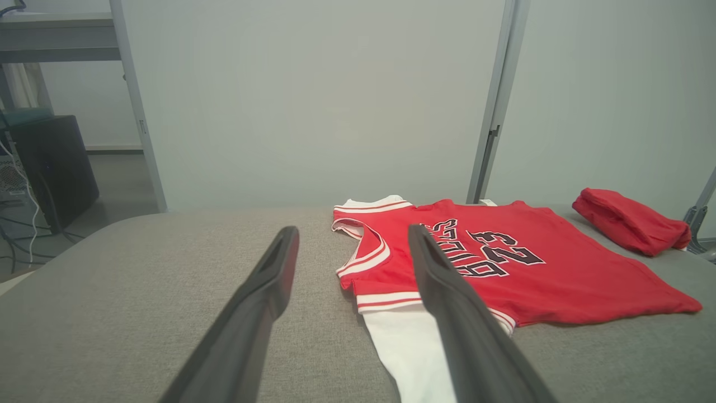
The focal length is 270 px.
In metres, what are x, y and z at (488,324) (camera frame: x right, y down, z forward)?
(0.031, 0.026, 0.063)

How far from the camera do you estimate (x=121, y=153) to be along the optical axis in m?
2.454

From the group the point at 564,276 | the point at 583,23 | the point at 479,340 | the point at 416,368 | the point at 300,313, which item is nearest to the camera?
the point at 479,340

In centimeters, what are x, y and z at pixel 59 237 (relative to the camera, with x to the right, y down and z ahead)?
(-126.6, 10.4, 112.2)

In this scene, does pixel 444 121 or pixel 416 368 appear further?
pixel 444 121

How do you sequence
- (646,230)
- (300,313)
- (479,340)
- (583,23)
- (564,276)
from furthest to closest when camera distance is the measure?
(583,23)
(646,230)
(564,276)
(300,313)
(479,340)

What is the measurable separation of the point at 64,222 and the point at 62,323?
1.391 meters

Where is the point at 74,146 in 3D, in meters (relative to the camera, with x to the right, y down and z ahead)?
(-1.379, -0.330, 1.294)

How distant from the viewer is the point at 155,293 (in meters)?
0.301

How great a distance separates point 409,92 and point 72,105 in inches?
119.31

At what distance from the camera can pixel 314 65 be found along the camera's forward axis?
2.285 feet

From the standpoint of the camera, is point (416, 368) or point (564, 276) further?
point (564, 276)

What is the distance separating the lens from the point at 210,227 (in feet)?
1.469

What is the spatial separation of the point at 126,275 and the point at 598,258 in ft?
2.073

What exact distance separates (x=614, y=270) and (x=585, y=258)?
3.4cm

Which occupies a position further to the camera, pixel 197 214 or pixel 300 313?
pixel 197 214

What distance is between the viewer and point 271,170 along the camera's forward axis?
79.9 cm

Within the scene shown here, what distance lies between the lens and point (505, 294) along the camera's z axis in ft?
0.995

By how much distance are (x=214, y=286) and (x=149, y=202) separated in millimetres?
1594

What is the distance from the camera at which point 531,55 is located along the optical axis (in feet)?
2.428

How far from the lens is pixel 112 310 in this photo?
27.8cm

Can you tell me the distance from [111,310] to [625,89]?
1.292 m

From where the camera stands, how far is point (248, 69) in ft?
2.243
